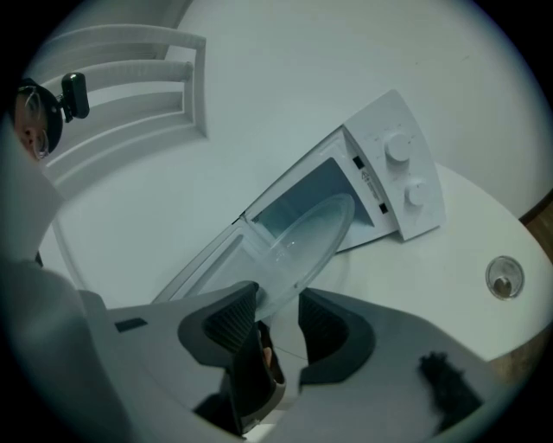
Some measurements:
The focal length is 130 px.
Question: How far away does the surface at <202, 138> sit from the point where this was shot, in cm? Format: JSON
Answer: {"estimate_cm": 72.9}

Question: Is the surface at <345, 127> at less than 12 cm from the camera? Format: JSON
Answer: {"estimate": false}

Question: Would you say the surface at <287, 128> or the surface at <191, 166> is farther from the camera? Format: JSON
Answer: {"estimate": "surface at <191, 166>"}

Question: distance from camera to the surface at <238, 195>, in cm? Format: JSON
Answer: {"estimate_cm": 74.7}

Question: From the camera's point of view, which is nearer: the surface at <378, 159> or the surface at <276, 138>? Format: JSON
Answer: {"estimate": "surface at <378, 159>"}

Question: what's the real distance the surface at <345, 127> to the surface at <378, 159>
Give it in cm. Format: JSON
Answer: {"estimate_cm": 6.6}

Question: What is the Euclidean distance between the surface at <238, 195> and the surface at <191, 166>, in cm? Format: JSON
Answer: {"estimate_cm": 32.0}

